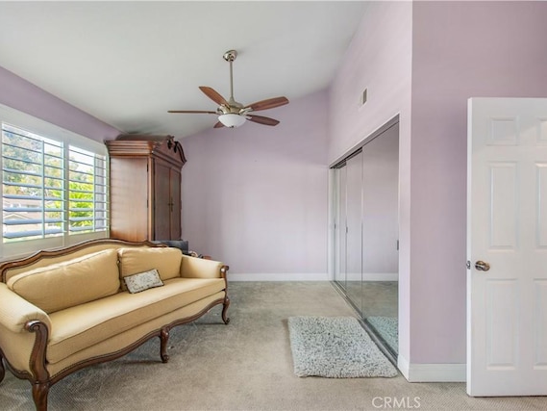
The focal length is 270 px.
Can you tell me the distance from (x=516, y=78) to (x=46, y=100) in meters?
3.95

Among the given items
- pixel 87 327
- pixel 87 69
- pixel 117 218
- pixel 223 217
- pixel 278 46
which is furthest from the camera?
pixel 223 217

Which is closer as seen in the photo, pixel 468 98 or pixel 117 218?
pixel 468 98

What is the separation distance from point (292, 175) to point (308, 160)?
0.39 meters

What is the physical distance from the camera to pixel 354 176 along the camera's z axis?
3.55 meters

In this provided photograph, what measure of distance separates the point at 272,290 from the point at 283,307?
754 millimetres

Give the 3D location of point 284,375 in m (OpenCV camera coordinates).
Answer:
(0.08, 1.29, 2.05)

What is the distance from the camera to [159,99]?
323 centimetres

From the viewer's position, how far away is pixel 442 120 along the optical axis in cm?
197

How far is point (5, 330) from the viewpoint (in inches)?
70.4

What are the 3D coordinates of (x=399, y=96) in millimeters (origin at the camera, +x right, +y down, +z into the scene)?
(990, -853, 2119)

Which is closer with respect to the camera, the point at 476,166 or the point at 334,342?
the point at 476,166

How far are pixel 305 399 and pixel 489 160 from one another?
2030mm

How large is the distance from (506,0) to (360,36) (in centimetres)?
132

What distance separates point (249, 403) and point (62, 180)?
2652 millimetres

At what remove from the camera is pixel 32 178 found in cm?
237

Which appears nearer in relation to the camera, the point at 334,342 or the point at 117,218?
the point at 334,342

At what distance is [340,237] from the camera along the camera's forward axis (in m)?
4.40

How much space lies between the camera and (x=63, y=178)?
272 cm

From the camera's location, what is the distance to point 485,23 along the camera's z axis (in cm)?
197

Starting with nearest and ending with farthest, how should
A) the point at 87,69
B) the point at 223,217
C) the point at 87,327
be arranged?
1. the point at 87,327
2. the point at 87,69
3. the point at 223,217

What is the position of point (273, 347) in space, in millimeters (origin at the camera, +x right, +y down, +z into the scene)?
(2, 1294, 2459)

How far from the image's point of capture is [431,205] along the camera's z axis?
78.0 inches
